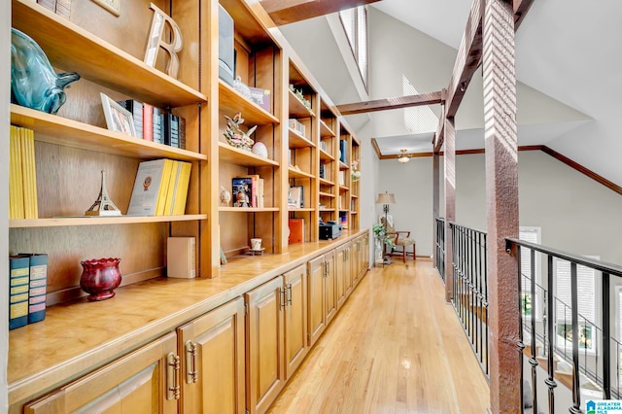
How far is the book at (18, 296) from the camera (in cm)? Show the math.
Edges: (18, 255), (18, 327)
True size ≈ 20.9 cm
Apparent size = 327 − 255 = 72 px
Focal length ≈ 280 px
Depth = focal length × true size / apparent size = 280 × 20.9 / 72 = 81.3 cm
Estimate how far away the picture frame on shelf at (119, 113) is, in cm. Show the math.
Edges: (100, 92), (135, 136)
True size ≈ 21.6 cm
Apparent size = √((135 − 100)² + (136 − 92)²) = 56 px
Depth = focal length × true size / apparent size = 280 × 21.6 / 56 = 108.0 cm
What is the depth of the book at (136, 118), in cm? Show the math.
Edges: (120, 100), (142, 138)
True size ≈ 18.2 cm
Apparent size = √((142 − 120)² + (138 − 100)²) = 44 px
Depth = focal length × true size / apparent size = 280 × 18.2 / 44 = 115.8 cm
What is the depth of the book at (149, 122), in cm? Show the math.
Edges: (148, 103), (147, 140)
True size ≈ 16.0 cm
Apparent size = √((148 − 147)² + (140 − 103)²) = 37 px
Depth = focal length × true size / apparent size = 280 × 16.0 / 37 = 121.1 cm
